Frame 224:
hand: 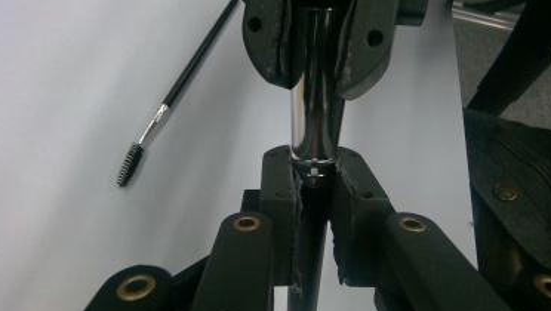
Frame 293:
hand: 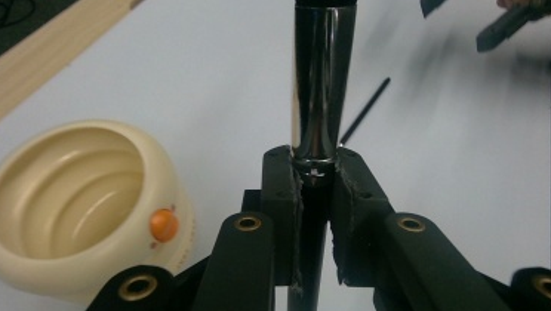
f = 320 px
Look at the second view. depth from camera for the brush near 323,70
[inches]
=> 3.1 inches
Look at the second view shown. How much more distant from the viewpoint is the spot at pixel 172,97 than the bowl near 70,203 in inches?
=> 3.9 inches
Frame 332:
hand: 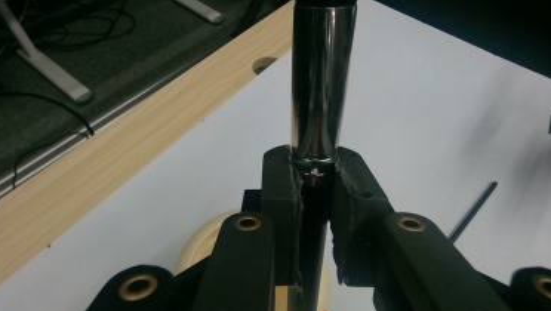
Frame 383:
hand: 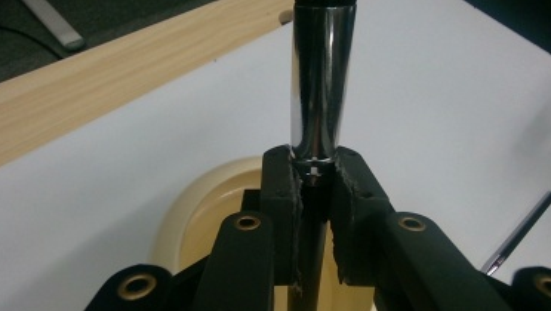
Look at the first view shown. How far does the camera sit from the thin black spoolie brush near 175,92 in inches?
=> 8.4 inches
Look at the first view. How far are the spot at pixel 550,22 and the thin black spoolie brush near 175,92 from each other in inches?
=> 15.9 inches
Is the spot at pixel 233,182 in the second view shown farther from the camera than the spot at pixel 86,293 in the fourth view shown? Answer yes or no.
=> yes
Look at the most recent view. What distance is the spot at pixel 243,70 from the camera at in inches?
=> 12.5 inches
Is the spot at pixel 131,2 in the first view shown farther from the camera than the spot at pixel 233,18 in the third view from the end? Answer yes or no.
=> no
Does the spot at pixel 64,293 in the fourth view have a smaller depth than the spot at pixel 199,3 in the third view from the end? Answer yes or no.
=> yes
